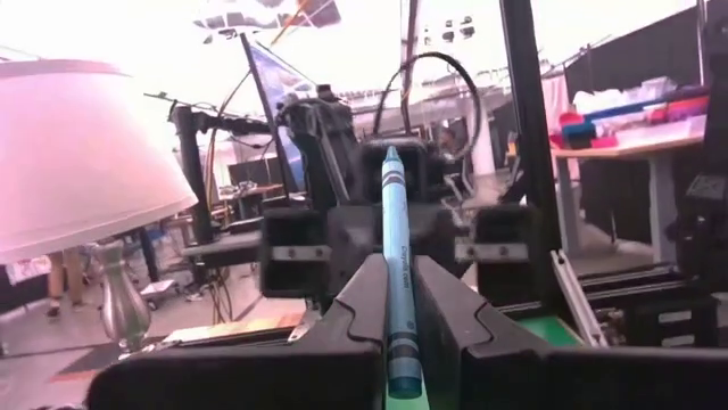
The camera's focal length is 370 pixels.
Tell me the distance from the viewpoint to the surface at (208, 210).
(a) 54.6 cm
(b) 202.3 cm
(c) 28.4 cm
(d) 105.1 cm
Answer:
(d) 105.1 cm
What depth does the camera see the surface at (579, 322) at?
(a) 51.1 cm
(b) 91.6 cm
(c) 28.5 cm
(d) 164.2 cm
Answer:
(a) 51.1 cm
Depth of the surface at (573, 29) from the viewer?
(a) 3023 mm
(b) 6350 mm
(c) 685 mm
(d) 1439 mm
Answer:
(a) 3023 mm
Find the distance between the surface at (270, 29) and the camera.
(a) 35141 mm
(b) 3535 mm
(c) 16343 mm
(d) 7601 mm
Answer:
(b) 3535 mm
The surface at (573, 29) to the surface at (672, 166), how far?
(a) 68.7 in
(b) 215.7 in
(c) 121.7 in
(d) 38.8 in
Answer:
(a) 68.7 in
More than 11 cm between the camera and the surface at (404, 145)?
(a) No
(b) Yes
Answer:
(b) Yes
